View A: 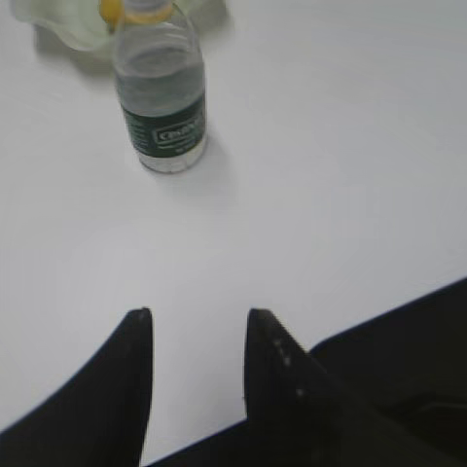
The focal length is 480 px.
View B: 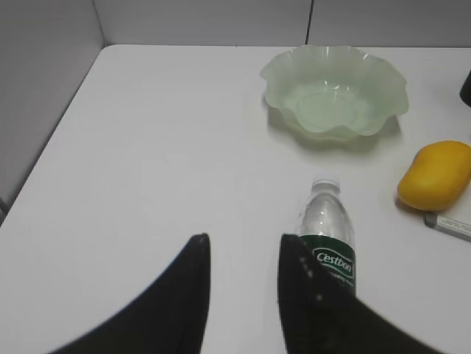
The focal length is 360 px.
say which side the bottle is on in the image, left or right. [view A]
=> Left
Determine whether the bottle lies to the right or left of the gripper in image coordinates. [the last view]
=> Right
